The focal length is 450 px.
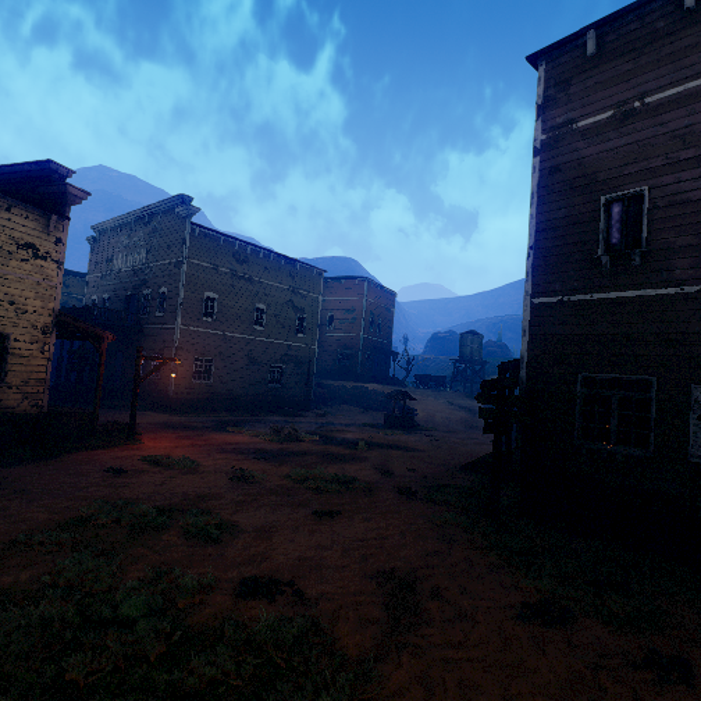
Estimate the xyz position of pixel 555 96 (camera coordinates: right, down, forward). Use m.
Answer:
(4.90, -6.07, 10.78)

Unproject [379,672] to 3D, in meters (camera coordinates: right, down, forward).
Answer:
(0.28, 3.17, 4.39)

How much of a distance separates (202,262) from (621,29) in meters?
22.6

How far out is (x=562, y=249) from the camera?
405 inches

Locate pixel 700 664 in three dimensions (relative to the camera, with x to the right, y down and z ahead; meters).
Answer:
(3.82, 3.43, 4.97)

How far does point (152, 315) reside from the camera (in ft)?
90.5

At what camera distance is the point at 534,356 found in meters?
10.5

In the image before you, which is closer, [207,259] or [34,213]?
[34,213]

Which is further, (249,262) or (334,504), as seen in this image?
(249,262)

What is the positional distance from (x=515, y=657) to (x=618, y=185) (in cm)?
912

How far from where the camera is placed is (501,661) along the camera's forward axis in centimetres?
473

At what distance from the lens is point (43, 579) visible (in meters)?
5.55

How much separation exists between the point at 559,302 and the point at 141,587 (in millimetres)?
9632

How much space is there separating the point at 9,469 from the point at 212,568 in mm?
7521

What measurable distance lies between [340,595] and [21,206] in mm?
13610

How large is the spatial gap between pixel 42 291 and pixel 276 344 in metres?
18.9

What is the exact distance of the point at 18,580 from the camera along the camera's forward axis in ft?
18.3

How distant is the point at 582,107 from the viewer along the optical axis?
10288 millimetres

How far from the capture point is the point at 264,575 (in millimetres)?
6384

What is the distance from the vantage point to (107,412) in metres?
23.0

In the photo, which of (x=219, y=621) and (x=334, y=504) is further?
(x=334, y=504)

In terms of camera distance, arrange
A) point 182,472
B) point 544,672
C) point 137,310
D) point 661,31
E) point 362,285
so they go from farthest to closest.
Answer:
point 362,285 → point 137,310 → point 182,472 → point 661,31 → point 544,672

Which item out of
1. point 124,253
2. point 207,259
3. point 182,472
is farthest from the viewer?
point 124,253
